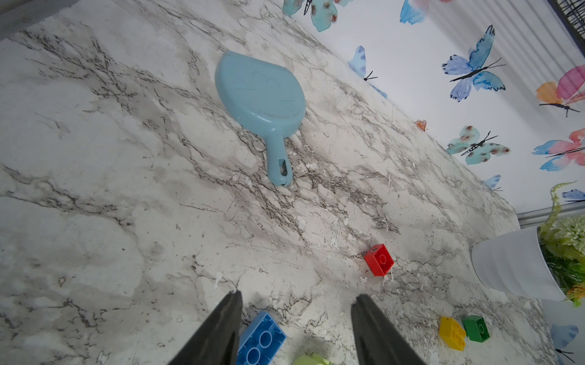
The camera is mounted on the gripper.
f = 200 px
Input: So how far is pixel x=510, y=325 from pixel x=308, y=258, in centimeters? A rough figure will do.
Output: 51 centimeters
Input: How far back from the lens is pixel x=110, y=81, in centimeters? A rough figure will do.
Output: 23 centimeters
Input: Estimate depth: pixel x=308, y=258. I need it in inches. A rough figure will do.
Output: 11 inches
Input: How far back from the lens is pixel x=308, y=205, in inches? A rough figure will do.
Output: 12 inches
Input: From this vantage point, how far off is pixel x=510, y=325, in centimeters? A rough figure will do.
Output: 44 centimeters
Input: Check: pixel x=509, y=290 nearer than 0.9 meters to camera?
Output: Yes
